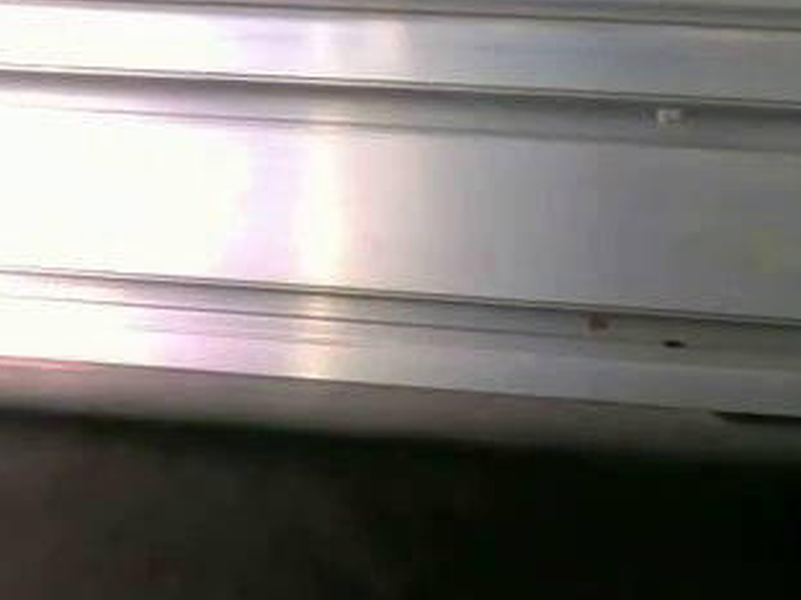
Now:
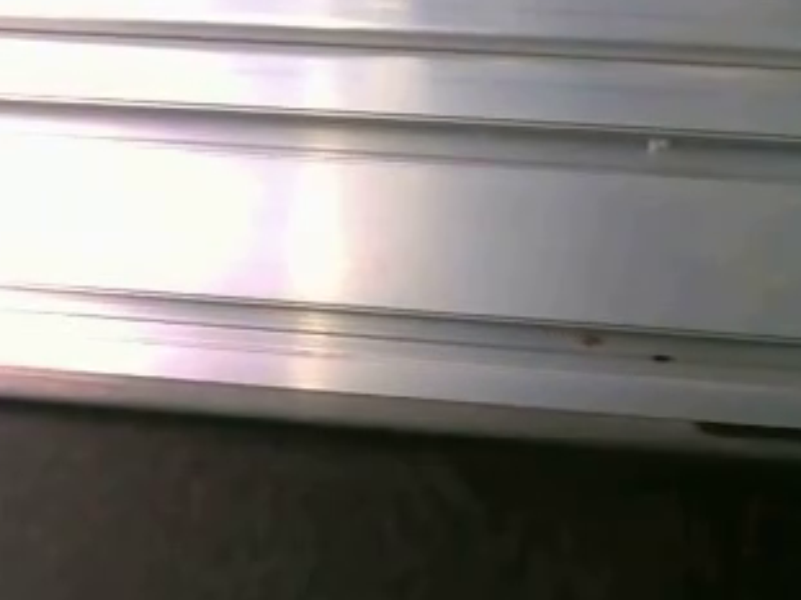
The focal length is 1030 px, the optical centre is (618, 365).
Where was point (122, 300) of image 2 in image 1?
[113, 284]
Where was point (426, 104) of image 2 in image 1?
[421, 71]
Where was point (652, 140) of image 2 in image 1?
[662, 109]
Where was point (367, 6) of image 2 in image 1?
out of view
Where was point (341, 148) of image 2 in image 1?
[334, 119]
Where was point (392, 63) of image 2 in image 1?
[385, 28]
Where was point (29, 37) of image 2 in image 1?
[2, 6]
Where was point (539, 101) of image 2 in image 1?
[542, 67]
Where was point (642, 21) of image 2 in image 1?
out of view
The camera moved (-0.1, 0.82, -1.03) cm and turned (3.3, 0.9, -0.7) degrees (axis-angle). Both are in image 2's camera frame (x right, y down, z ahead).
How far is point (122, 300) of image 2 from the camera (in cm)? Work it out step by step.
Same point in image 1: (113, 284)
Lens distortion: small
Without the rotation = (113, 284) rotated by (-3.3, -0.9, 0.7) degrees = (95, 337)
Disparity in y = 337 − 300 = 37 px
Pixels from centre = 337 − 365 = -28 px
Depth = (focal length × move down − pixels from centre × move ahead) ÷ disparity = (1030 × 0.82 − (-28) × (-1.03)) ÷ 37 = (844.6 − 28.84) ÷ 37 = 815.76 ÷ 37 = 22.0 cm
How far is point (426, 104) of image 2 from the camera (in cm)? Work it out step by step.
Same point in image 1: (421, 71)
Lens distortion: small
Without the rotation = (421, 71) rotated by (-3.3, -0.9, 0.7) degrees = (410, 131)
Disparity in y = 131 − 104 = 27 px
Pixels from centre = 131 − 365 = -234 px
Depth = (focal length × move down − pixels from centre × move ahead) ÷ disparity = (1030 × 0.82 − (-234) × (-1.03)) ÷ 27 = (844.6 − 241.02) ÷ 27 = 603.58 ÷ 27 = 22.4 cm
